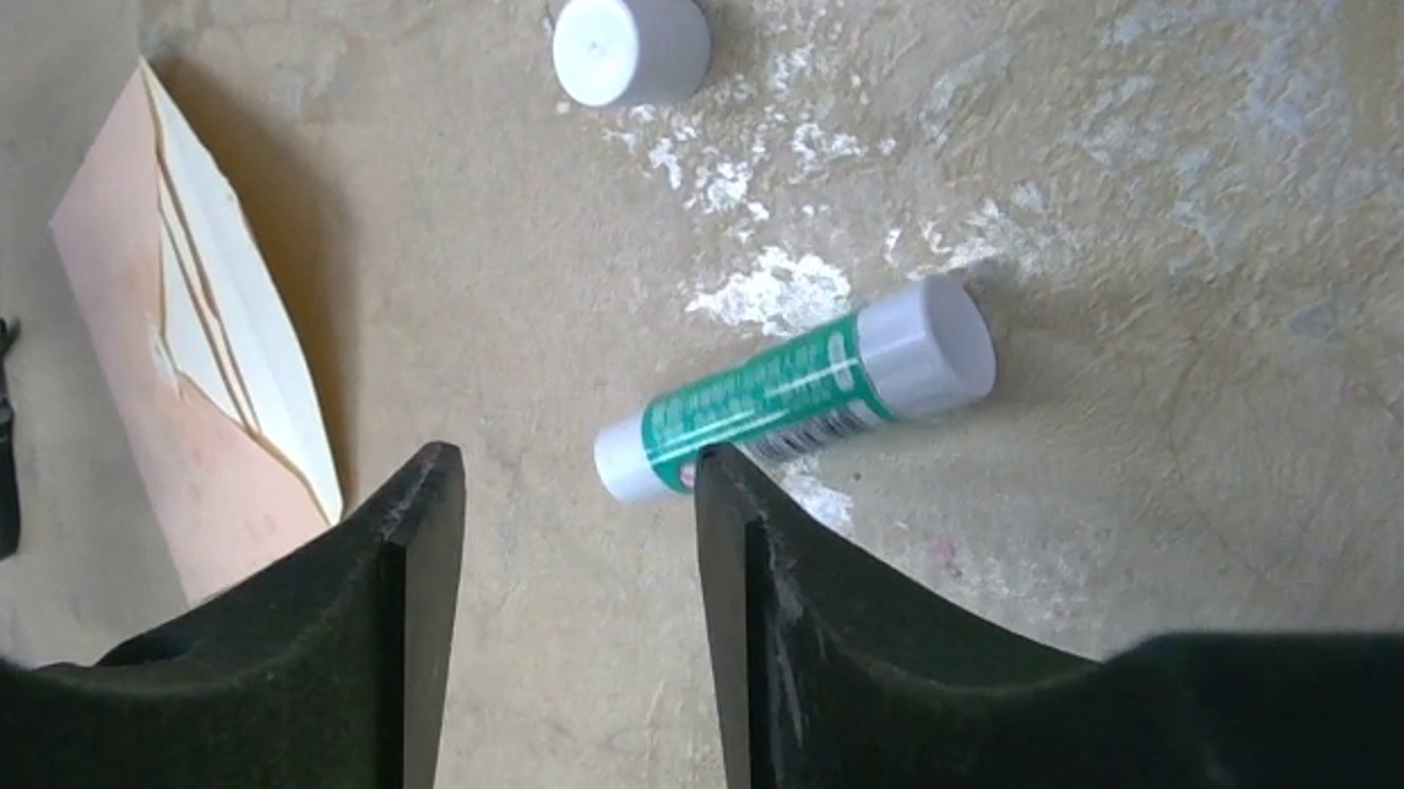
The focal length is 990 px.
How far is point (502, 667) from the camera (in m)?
0.255
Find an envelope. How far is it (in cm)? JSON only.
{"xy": [193, 338], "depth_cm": 32.3}
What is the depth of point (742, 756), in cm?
11.0
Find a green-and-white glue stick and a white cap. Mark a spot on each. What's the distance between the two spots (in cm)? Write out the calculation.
Green-and-white glue stick: at (887, 366), depth ≈ 14.4 cm
White cap: at (629, 32), depth ≈ 16.1 cm
Offset across the image ≈ 6.6 cm
Depth offset = 16.1 - 14.4 = 1.7 cm
Straight-line distance = √(offset across the image² + depth offset²) = √(6.6² + 1.7²) = 6.8 cm
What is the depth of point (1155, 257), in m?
0.135
